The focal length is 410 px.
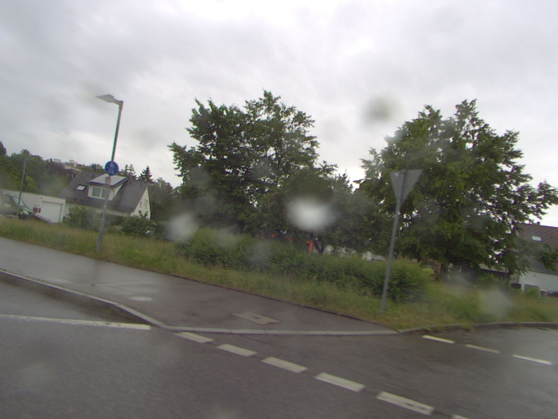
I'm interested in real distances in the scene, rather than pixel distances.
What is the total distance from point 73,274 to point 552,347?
8.99 m

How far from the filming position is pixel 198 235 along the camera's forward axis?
12867 millimetres

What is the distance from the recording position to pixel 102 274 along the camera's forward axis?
8.23m

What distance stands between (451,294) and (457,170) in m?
9.27

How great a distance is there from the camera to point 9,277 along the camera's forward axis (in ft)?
23.9

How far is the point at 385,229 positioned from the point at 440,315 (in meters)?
4.18

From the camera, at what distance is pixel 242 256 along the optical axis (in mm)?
11353

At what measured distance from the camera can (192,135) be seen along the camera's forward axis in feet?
69.6

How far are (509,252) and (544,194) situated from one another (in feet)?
9.83

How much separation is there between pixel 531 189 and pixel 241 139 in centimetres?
1410

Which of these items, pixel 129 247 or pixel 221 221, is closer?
pixel 129 247

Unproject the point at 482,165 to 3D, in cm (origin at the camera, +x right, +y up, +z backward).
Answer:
(901, 187, -1836)

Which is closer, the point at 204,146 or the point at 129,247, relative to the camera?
the point at 129,247

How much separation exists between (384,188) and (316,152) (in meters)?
4.24

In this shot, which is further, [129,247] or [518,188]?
[518,188]

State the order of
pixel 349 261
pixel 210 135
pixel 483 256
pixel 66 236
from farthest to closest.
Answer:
pixel 210 135 > pixel 483 256 > pixel 66 236 > pixel 349 261

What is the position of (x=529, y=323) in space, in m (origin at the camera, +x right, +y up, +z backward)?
(6.21, -2.73, -10.06)

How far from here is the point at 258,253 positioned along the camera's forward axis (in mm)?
11239

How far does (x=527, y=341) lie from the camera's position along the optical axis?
308 inches

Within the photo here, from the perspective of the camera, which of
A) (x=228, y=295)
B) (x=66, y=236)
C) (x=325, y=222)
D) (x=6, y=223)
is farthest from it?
(x=6, y=223)

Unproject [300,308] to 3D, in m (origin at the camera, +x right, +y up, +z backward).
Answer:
(0.43, -1.88, -8.00)

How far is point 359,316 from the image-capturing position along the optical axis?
7843 millimetres

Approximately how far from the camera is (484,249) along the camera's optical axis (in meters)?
17.8
